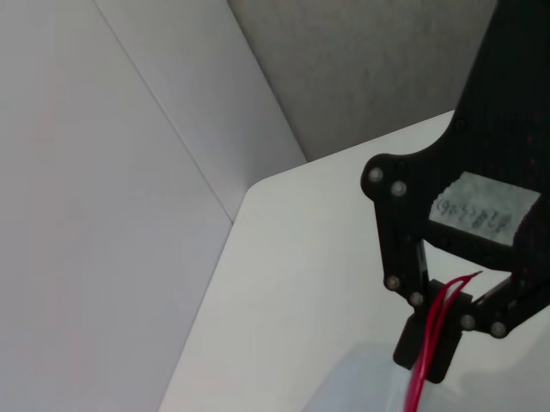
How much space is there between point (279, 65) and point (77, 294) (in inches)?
12.25

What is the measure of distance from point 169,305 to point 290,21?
27.4 centimetres

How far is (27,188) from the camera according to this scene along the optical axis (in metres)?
0.223

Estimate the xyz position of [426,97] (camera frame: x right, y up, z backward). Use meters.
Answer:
(0.137, 0.097, -0.458)

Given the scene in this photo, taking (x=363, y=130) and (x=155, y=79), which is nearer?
(x=155, y=79)

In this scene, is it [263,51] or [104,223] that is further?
[263,51]

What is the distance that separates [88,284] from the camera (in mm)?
239

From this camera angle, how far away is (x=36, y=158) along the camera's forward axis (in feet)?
0.760

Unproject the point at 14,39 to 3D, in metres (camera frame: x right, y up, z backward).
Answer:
(-0.113, 0.075, -0.233)

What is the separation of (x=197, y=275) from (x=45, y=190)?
0.372 ft

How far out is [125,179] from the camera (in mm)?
281

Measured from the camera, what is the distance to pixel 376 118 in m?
0.486

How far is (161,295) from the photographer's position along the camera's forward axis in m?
0.283

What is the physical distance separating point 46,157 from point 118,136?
5.3 centimetres

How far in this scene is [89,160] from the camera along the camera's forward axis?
26.0cm

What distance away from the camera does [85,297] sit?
23.5 centimetres
